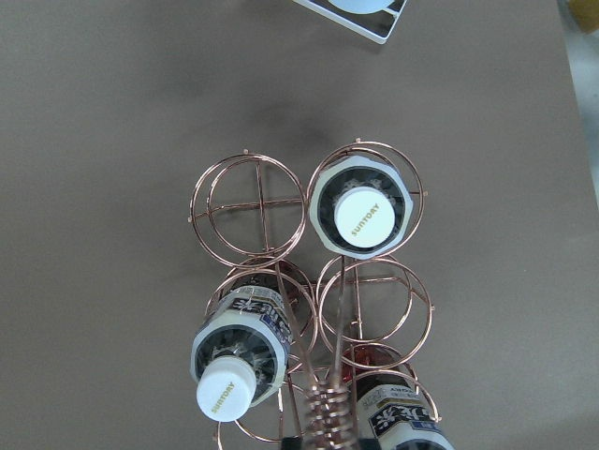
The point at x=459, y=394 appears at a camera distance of 44.8 cm.
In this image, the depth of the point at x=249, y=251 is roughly 43.6 cm.
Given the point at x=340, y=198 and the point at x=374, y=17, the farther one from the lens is the point at x=374, y=17.
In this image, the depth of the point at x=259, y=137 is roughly 42.5 cm.
